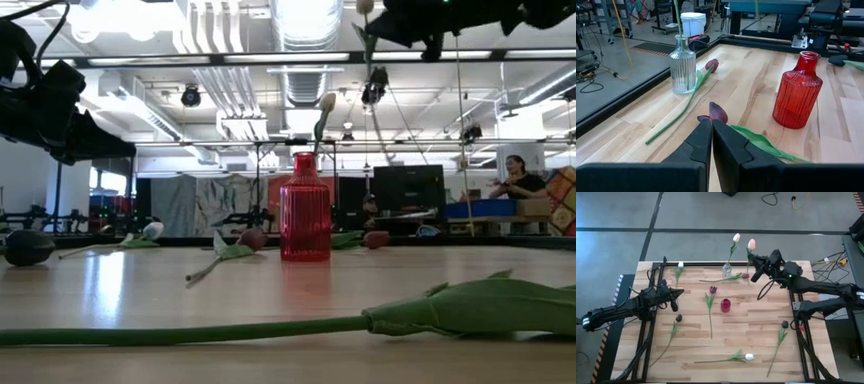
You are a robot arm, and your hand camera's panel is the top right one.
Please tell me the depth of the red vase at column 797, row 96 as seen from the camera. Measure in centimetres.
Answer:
28.5 centimetres
